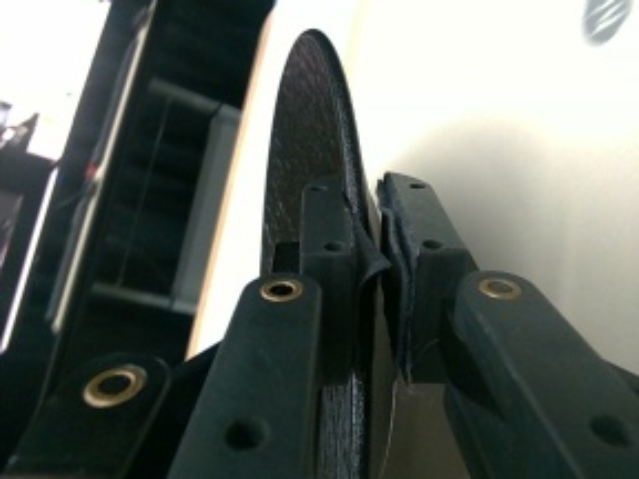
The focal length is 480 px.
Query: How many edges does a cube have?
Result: Twelve
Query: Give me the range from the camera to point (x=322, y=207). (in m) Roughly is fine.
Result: approx. 0.1 meters
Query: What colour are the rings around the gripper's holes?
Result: Brass or gold
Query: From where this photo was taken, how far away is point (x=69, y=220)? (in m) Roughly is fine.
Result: approx. 1.6 meters
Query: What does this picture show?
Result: A black two-fingered gripper is closed around a dark, flat object with a rounded end, above a pale surface.
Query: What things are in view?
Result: A gripper, a dark object with a rounded end, a pale surface, and dark metal-edged structures in the background.
